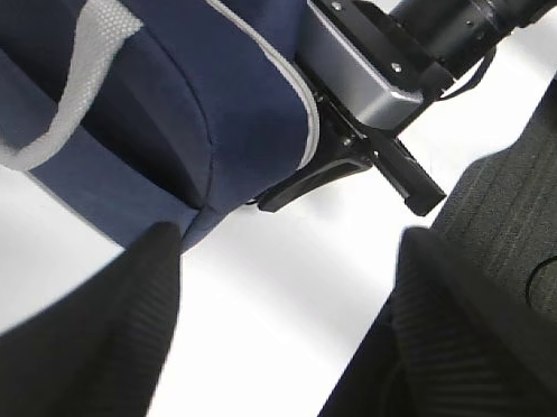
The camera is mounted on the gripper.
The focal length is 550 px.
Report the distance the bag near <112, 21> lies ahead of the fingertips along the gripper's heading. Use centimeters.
About 9.3 centimeters
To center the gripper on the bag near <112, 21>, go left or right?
Left
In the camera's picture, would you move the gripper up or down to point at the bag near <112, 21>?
Up
